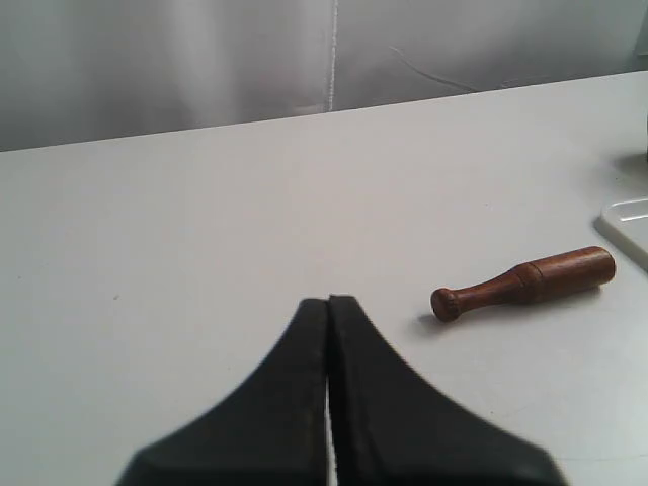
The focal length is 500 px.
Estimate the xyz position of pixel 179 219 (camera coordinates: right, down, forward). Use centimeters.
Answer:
(-14.5, -0.1, 50.7)

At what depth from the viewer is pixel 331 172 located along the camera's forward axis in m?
0.539

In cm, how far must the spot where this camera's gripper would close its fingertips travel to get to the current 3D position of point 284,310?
27.5

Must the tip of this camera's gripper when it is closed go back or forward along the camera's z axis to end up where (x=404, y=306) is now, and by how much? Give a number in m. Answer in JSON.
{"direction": "forward", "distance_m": 0.255}

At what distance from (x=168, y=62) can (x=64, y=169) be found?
18.6 centimetres

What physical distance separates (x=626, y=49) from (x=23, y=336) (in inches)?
35.57

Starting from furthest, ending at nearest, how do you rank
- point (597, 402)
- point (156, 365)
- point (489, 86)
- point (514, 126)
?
point (489, 86) > point (514, 126) > point (156, 365) > point (597, 402)

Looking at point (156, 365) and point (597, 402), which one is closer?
point (597, 402)

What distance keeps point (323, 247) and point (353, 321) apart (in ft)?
1.112

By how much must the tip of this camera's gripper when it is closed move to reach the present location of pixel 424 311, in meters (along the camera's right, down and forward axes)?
(0.074, 0.035, 0.249)

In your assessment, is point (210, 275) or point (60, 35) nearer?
point (210, 275)

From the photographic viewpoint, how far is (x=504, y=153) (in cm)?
54.9

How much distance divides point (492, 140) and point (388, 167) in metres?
0.134

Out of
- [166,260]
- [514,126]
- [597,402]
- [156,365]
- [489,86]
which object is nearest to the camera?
[597,402]

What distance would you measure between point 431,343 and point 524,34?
575 mm

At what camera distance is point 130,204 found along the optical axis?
1.766ft

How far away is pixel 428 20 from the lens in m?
0.678

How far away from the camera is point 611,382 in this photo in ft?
1.059

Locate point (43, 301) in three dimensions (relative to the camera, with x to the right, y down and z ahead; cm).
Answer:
(-24.8, 7.2, 44.8)

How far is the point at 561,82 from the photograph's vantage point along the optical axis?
2.343 ft

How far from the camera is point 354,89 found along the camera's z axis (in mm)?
713

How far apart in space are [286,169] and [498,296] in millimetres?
280

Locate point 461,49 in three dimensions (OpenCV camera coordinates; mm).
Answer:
(199, -246, 720)

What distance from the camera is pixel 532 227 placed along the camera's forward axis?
0.448 meters

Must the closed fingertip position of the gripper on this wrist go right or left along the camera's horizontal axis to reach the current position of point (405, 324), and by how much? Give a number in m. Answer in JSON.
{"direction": "right", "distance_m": 0.059}

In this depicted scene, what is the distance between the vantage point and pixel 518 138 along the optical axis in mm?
576
